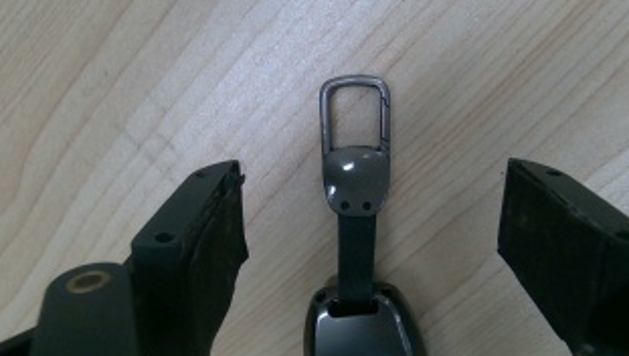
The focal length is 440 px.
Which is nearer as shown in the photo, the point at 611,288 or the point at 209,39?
the point at 611,288

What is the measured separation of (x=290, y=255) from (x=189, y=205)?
78 mm

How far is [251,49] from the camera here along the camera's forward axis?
137 millimetres

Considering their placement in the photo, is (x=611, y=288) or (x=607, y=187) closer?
(x=611, y=288)

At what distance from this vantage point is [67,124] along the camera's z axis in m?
0.154

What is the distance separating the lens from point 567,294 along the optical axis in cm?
7.7

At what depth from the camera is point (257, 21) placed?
5.31 inches

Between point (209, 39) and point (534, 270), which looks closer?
point (534, 270)

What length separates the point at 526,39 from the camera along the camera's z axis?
0.124 metres

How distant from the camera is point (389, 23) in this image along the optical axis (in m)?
0.129

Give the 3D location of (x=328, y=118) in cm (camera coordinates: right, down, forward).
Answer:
(0.4, -1.9, 13.6)

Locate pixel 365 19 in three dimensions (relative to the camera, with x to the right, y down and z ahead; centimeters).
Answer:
(1.5, -4.8, 13.0)

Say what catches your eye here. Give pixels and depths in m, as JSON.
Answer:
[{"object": "grey metal clip", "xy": [354, 114], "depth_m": 0.138}, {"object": "dark key fob", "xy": [365, 352], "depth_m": 0.138}]

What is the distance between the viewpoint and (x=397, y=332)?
13.7 centimetres

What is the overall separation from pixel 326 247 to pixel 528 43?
90 millimetres

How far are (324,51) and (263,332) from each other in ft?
0.336

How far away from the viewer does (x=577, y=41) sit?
122 millimetres

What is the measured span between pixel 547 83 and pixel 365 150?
5.7 cm
